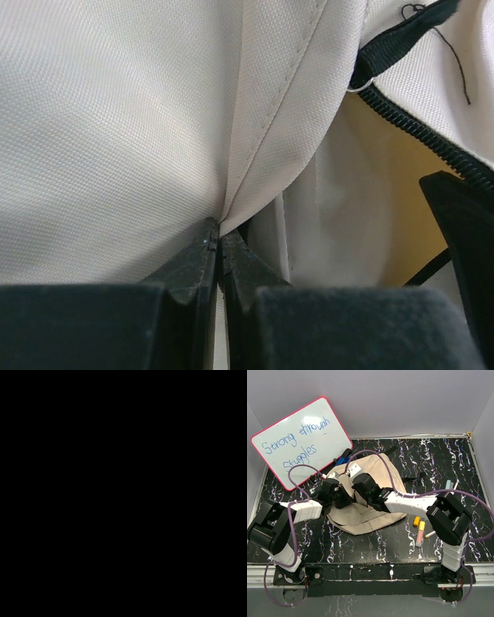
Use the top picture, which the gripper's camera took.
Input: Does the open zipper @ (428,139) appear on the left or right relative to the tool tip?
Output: right
